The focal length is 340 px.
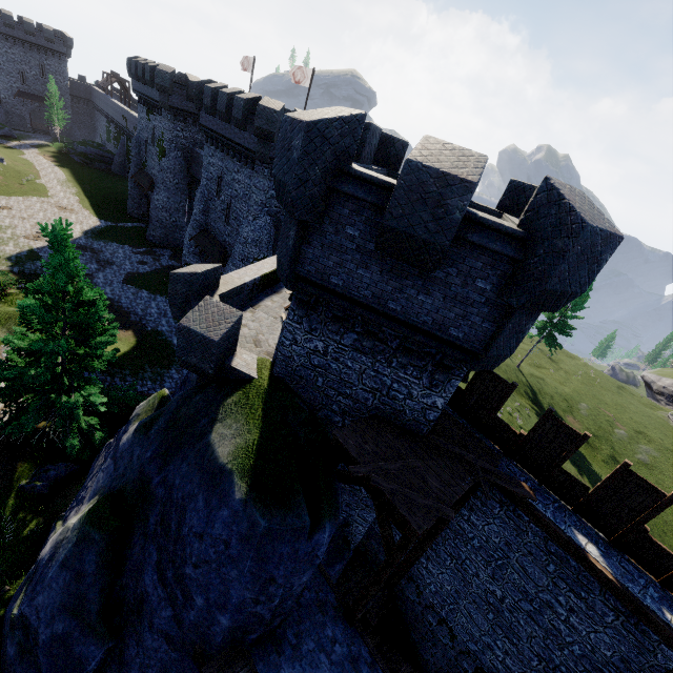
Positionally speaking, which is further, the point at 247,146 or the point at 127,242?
the point at 127,242

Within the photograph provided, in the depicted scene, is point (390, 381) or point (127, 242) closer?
point (390, 381)

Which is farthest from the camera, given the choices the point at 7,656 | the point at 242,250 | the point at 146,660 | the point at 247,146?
the point at 242,250

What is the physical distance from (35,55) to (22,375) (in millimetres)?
80468

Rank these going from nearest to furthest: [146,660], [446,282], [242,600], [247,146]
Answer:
[446,282]
[242,600]
[146,660]
[247,146]

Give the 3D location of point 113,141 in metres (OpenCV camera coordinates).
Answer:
(-41.19, -35.96, 62.03)

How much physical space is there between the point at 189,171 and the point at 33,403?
109ft

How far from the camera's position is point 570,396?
45.4 metres

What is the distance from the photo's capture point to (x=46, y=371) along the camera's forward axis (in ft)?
42.0

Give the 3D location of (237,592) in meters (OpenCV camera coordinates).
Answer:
(-2.42, 6.22, 8.18)

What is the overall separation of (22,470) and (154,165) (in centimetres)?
3547

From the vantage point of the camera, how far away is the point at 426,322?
7668mm

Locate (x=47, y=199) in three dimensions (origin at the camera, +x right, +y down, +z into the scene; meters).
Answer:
(-34.26, -16.29, 39.94)

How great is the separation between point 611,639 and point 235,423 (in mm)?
10547

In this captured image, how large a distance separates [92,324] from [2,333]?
10282 mm

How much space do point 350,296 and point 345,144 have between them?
3.14 meters

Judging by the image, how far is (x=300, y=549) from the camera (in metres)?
8.24

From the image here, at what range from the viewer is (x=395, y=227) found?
21.6 ft

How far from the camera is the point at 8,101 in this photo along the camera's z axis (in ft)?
198

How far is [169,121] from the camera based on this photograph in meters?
34.7

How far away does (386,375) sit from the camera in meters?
9.13

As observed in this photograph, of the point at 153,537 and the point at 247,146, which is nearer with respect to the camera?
the point at 153,537

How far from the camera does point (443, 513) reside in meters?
7.56
